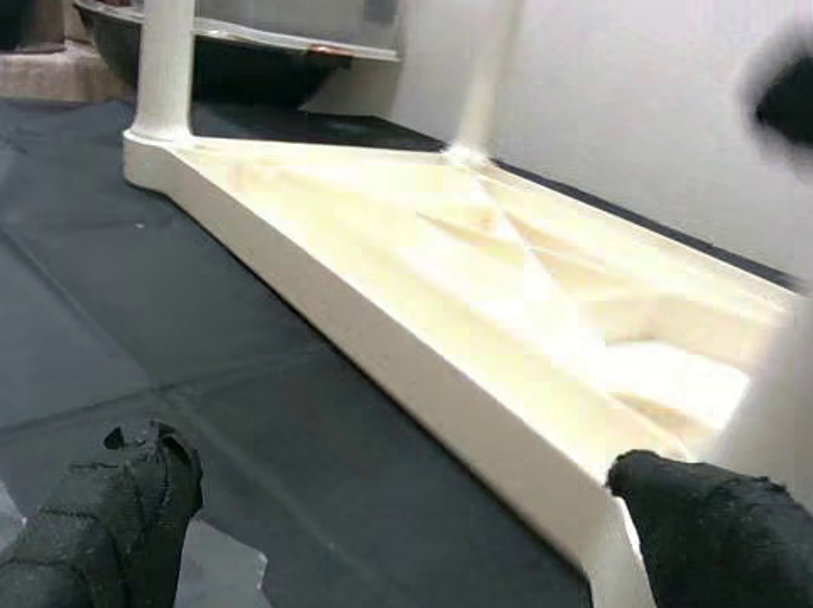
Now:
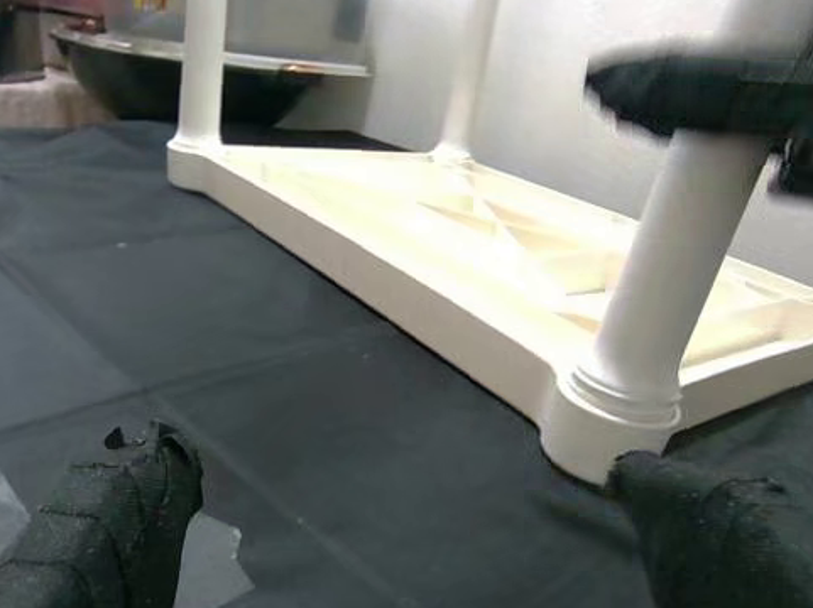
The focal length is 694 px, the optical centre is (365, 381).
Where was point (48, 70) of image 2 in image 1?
[69, 42]
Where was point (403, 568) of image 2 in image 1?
[445, 605]
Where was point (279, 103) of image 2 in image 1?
[306, 85]
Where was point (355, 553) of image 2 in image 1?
[393, 585]
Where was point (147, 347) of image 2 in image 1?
[165, 339]
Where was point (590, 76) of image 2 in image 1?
moved
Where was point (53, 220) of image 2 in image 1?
[68, 197]
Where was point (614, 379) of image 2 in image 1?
moved
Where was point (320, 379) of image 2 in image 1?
[350, 381]
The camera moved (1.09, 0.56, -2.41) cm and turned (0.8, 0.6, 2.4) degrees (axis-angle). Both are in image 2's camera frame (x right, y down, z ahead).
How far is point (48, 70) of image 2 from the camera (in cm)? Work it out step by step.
In image 1: (69, 42)
Lens distortion: small
With the camera's turn undone = (69, 42) rotated by (-0.8, -0.6, -2.4) degrees = (49, 65)
Shift in y = 65 - 70 = -5 px, too small to triangulate
Estimated depth ~ 81.5 cm
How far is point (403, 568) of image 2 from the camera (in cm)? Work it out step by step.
In image 1: (445, 605)
Lens distortion: small
With the camera's turn undone = (445, 605) rotated by (-0.8, -0.6, -2.4) degrees = (448, 612)
Shift in x = 448 - 403 = 45 px
Pixels from centre = 448 - 365 = 83 px
Depth = (focal length * move right - pixels from centre * move ahead) / shift = (694 * 1.09 - 83 * (-2.41)) / 45 = (756.46 - (-200.03)) / 45 = 956.49 / 45 = 21.3 cm
